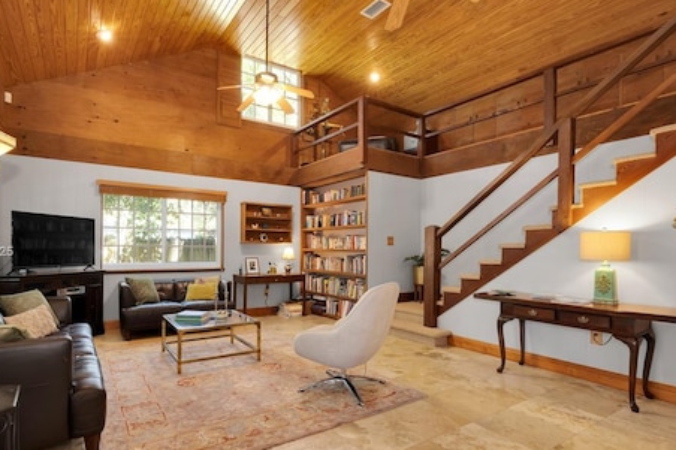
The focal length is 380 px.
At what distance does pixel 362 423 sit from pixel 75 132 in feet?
17.6

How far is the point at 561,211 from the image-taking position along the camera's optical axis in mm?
3898

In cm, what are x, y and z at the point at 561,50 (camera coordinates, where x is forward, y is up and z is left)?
(542, 222, -283)

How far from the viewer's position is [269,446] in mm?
2180

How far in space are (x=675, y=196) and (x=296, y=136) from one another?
214 inches

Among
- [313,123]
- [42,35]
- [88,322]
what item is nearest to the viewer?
[42,35]

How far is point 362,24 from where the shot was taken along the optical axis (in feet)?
18.8

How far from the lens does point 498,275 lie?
432 cm

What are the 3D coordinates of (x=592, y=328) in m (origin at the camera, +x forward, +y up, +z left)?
(3.18, -0.83, -1.99)

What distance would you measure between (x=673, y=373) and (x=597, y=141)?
6.61 feet

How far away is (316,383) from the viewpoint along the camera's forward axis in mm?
3119

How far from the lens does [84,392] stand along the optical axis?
1942mm

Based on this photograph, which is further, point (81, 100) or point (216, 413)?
point (81, 100)

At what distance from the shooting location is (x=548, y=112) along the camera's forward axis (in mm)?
4889

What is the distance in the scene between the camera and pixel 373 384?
3.24 meters

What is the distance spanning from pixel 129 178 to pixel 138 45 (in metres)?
1.83

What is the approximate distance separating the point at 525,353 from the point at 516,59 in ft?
13.3

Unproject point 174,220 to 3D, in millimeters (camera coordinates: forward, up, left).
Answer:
(5919, 61, 2661)

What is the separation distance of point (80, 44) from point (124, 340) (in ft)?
11.9

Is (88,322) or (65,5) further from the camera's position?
(88,322)

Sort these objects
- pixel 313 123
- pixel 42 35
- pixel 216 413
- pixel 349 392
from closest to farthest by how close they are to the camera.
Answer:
pixel 216 413
pixel 349 392
pixel 42 35
pixel 313 123

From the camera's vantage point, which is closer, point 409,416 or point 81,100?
point 409,416

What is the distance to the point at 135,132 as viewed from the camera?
5605 millimetres
